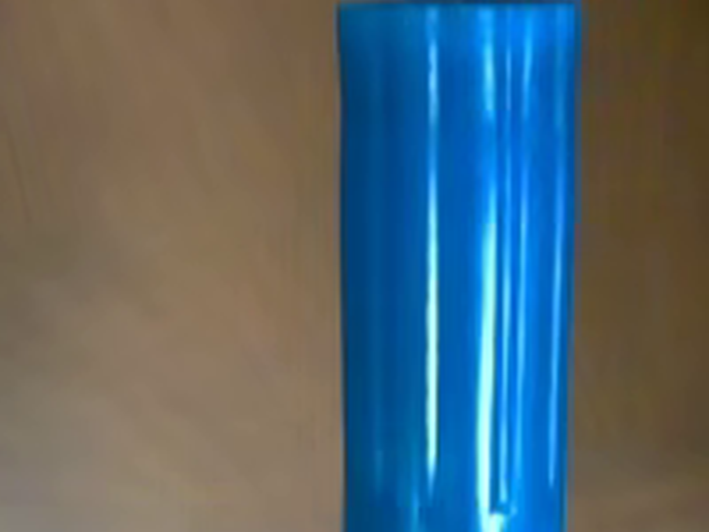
From the camera's point of view, is the point at (675,140) more than 0.07 metres away? (yes/no) yes
From the camera's point of view, is the point at (359,374) more than 0.1 metres away? (yes/no) no
From the camera's point of view, is the point at (69,328) more than 0.4 metres away? (yes/no) no
From the camera's point of view, is the point at (136,324) more than 0.3 metres away? (yes/no) no
From the camera's point of view, is the point at (37,143) more than 0.079 metres away? (yes/no) yes
